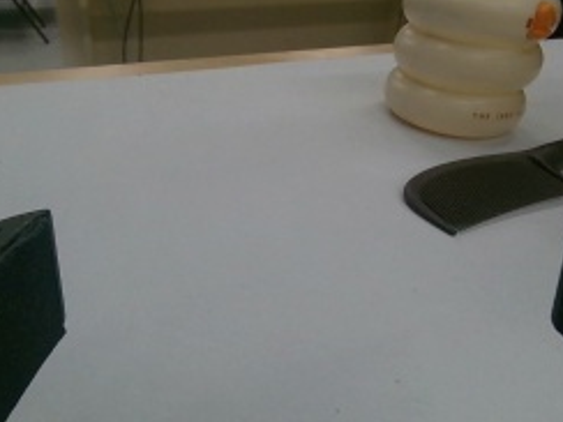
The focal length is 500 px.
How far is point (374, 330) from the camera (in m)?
0.192
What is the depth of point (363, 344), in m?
0.186
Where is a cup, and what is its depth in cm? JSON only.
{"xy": [483, 17], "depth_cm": 31.0}
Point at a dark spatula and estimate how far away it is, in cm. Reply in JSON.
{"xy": [471, 190], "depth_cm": 27.9}
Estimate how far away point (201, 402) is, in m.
0.160
